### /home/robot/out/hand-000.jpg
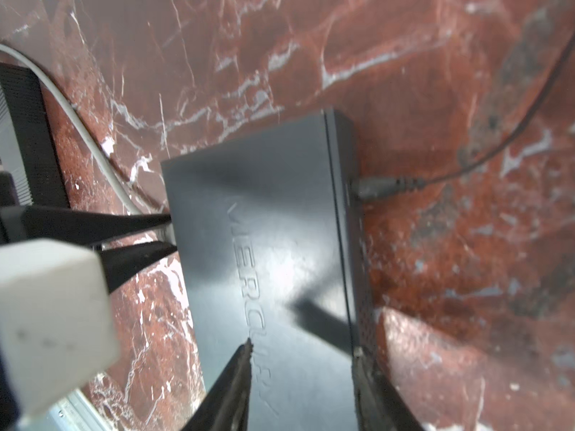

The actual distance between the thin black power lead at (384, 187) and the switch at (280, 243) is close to 4.7 cm.
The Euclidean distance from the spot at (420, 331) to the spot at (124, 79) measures 24.2 cm.
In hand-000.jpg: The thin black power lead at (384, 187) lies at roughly 9.1 cm from the camera.
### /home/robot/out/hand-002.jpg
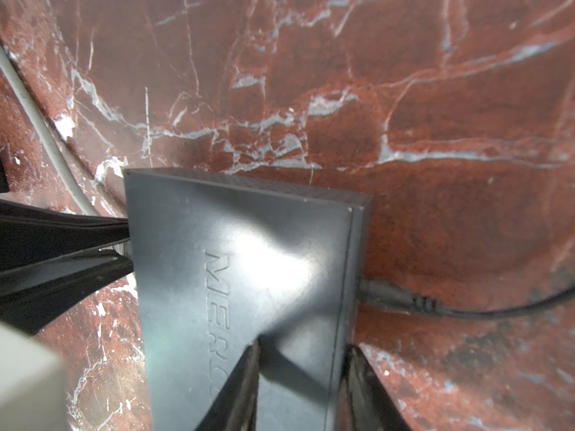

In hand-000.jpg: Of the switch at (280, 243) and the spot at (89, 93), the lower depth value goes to the switch at (280, 243).
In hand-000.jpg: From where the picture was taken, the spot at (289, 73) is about 11.8 cm away.
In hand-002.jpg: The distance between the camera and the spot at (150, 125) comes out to 13.1 cm.
